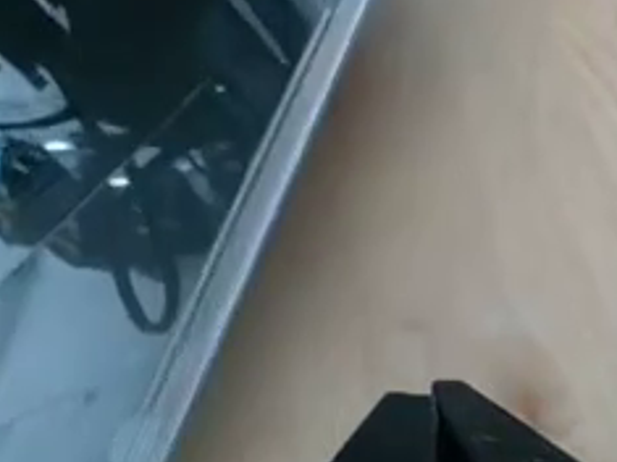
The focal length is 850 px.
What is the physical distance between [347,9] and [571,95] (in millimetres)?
46

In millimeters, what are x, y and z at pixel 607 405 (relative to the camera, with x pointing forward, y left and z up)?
(134, -48, -28)

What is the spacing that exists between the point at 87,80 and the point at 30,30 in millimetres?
24

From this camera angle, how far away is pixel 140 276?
0.18 meters

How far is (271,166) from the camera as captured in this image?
16.5cm

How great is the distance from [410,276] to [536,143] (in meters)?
0.04

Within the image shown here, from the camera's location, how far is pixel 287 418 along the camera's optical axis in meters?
0.15

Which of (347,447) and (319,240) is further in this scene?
(319,240)

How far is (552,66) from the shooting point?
0.16 m

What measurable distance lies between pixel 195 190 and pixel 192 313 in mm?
27

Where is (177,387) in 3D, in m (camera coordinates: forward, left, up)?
(0.157, 0.024, -0.029)

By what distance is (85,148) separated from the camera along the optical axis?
19.5 centimetres

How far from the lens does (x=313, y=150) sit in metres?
0.18

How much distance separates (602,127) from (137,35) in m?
0.10

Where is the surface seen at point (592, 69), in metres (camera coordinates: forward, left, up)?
(0.161, -0.054, 0.031)

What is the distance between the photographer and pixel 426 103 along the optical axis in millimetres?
172

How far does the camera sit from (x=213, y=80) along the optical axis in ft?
0.60

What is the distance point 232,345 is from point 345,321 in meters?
0.02

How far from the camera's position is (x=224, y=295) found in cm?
15.9

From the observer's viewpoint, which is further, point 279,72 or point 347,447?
point 279,72

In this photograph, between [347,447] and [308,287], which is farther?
[308,287]
